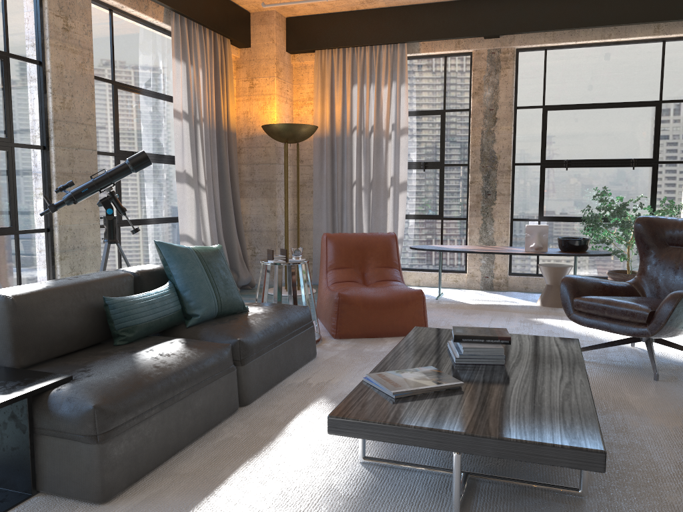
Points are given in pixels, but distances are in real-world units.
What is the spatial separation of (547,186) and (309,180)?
2.84 meters

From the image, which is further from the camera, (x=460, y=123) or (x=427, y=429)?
(x=460, y=123)

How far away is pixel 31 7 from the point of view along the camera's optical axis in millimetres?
4333

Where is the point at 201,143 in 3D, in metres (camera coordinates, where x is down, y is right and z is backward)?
(-1.14, -1.43, -6.01)

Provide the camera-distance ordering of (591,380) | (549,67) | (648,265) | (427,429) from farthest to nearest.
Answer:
(549,67) > (648,265) > (591,380) > (427,429)

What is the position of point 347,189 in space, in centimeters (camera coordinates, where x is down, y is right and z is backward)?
(-79, 7, -700)

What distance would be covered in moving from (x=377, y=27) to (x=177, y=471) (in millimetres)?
5723

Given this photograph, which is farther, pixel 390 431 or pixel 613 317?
pixel 613 317

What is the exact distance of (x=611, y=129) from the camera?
6.33 metres

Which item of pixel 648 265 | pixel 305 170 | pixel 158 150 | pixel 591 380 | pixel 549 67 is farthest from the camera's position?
pixel 305 170

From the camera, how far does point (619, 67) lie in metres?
6.24

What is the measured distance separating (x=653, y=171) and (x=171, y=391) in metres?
5.69

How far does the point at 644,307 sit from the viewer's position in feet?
11.4

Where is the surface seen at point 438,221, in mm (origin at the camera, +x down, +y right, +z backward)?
(-408, 1152, -7019)

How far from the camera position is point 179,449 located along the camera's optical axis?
2473 millimetres

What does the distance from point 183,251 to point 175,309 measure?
353 mm

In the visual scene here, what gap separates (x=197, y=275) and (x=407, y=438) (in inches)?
67.6

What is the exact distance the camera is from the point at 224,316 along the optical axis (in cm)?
338

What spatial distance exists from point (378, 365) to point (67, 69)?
3.55 metres

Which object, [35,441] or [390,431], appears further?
[35,441]

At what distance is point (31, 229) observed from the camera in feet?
14.5

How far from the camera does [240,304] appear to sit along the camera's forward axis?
3460 millimetres

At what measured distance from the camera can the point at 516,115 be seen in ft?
21.6
